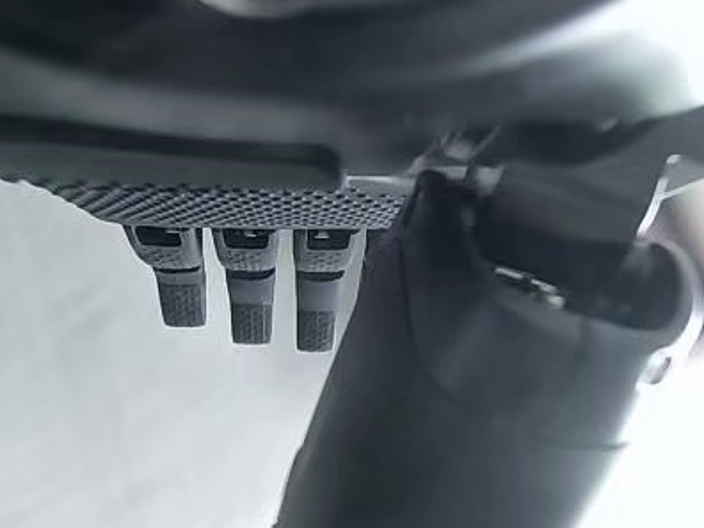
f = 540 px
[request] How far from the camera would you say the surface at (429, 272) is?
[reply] approx. 2.6 in
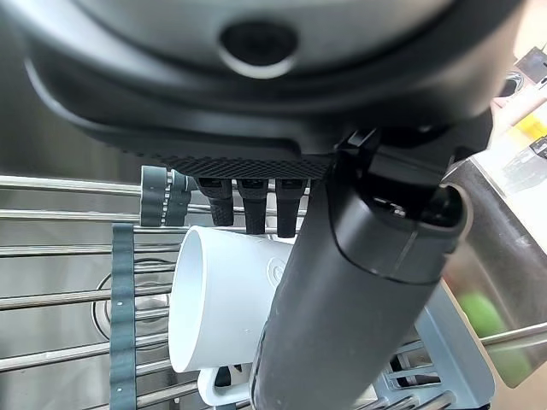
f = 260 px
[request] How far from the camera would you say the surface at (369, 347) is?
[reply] approx. 2.9 in
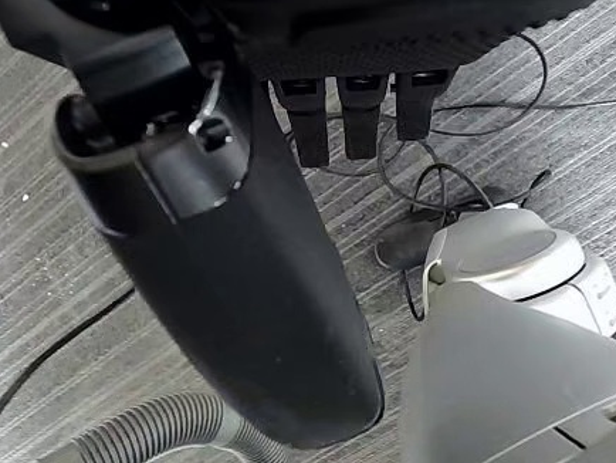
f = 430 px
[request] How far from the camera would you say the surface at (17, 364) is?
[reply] approx. 31.0 in
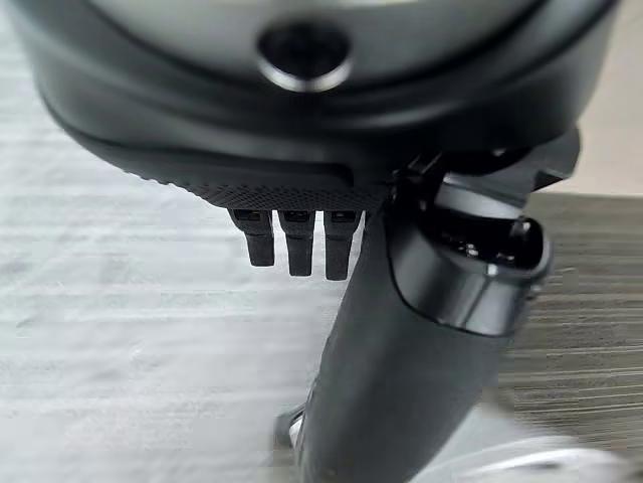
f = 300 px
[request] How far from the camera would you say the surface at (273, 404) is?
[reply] approx. 23.4 in
